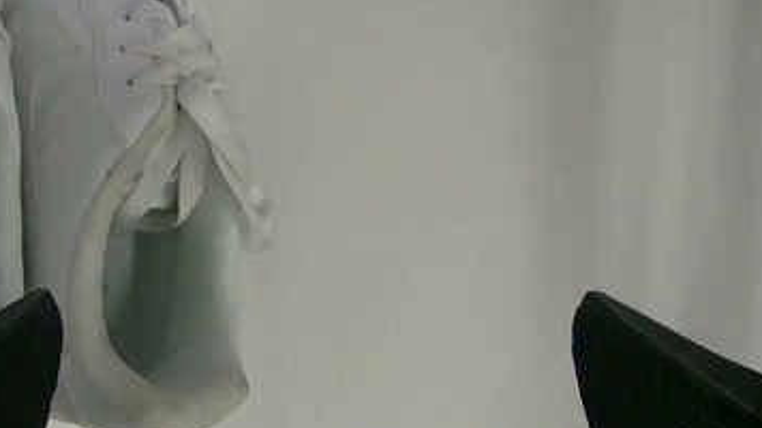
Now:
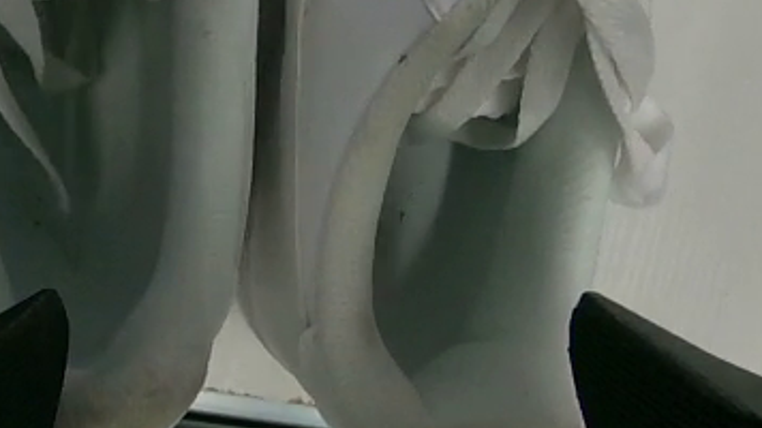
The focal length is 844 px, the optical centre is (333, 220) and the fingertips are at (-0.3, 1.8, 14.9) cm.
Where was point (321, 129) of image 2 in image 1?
[59, 223]
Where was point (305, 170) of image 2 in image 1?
[51, 250]
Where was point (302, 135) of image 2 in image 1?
[46, 230]
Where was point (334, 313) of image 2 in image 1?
[84, 337]
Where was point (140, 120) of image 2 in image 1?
out of view
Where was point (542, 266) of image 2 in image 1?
[208, 296]
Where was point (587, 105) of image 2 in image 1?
[219, 191]
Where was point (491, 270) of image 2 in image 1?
[175, 308]
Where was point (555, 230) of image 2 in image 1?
[212, 271]
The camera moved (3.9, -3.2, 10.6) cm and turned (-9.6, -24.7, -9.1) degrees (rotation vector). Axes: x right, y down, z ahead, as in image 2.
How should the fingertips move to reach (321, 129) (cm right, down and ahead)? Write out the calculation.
In image 1: (59, 223)
Lens distortion: small
Without the rotation = (59, 223) rotated by (9.6, 24.7, 9.1) degrees = (445, 68)
Parallax in x = 445 - 321 = 124 px
Pixels from centre = 445 - 333 = 112 px
Depth = (focal length · move right - pixels from centre · move ahead) / parallax = (844 · 3.9 - 112 · 10.6) / 124 = (3291.6 - 1187.2) / 124 = 2104.4 / 124 = 17.0 cm
Right of the camera = (x - centre x) · depth / focal length = (321 - 333) · 17.0 / 844 = -0.2 cm
Down from the camera = (y - centre y) · depth / focal length = (129 - 220) · 17.0 / 844 = -1.8 cm
Offset = (right, down, depth) - fingertips = (-0.2, -1.8, 17.0) - (-0.3, 1.8, 14.9) = (0.1, -3.6, 2.1) cm
If I closed now, would that point be between the fingertips? no
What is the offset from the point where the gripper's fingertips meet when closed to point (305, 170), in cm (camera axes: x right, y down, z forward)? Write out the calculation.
In image 1: (51, 250)
Lens distortion: small
Without the rotation = (51, 250) rotated by (9.6, 24.7, 9.1) degrees = (434, 93)
Parallax in x = 434 - 305 = 129 px
Pixels from centre = 434 - 333 = 101 px
Depth = (focal length · move right - pixels from centre · move ahead) / parallax = (844 · 3.9 - 101 · 10.6) / 129 = (3291.6 - 1070.6) / 129 = 2221 / 129 = 17.2 cm
Right of the camera = (x - centre x) · depth / focal length = (305 - 333) · 17.2 / 844 = -0.6 cm
Down from the camera = (y - centre y) · depth / focal length = (170 - 220) · 17.2 / 844 = -1.0 cm
Offset = (right, down, depth) - fingertips = (-0.6, -1.0, 17.2) - (-0.3, 1.8, 14.9) = (-0.3, -2.8, 2.3) cm
If I closed now, would that point be between the fingertips? no
